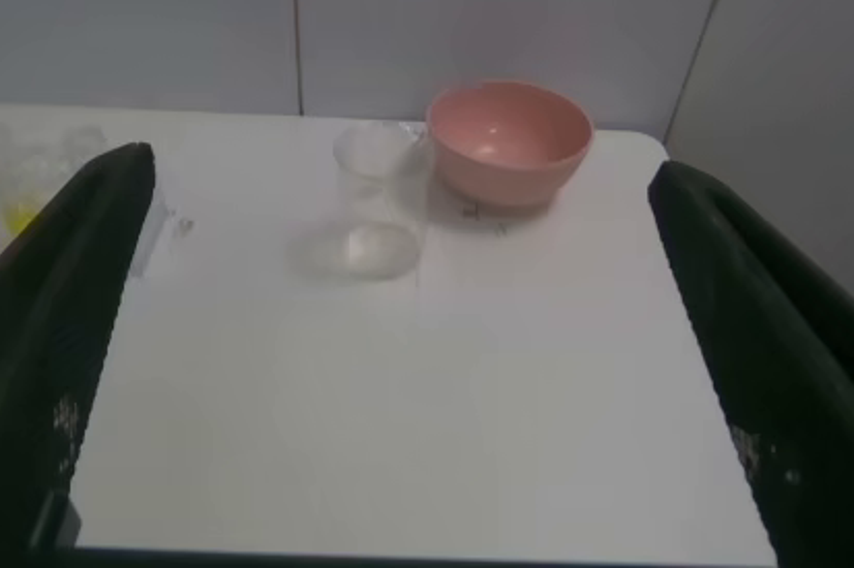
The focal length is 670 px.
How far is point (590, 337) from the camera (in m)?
0.503
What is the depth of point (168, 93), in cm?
74.0
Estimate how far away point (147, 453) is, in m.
0.436
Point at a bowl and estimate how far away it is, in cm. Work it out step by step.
Location: (509, 137)
Endpoints: (433, 147), (590, 147)
Span in the image = 590 - 433 = 157 px
True span ~ 13.8 cm
Distance from the camera = focal length * true span / span in the image = 670 * 13.8 / 157 = 58.9 cm
